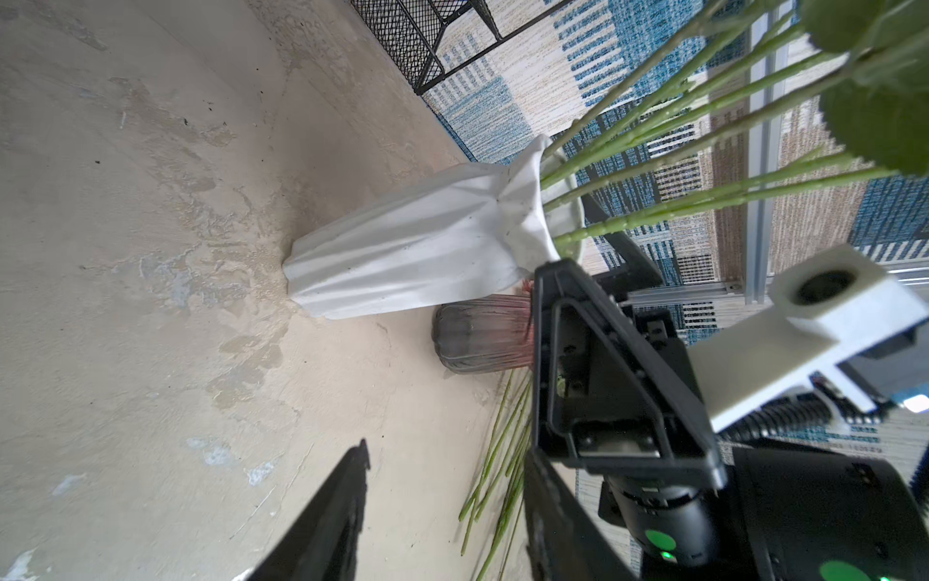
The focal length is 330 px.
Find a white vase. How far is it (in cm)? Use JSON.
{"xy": [453, 238], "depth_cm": 18.9}
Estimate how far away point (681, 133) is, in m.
0.491
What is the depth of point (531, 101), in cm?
49.4
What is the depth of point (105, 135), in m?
0.215
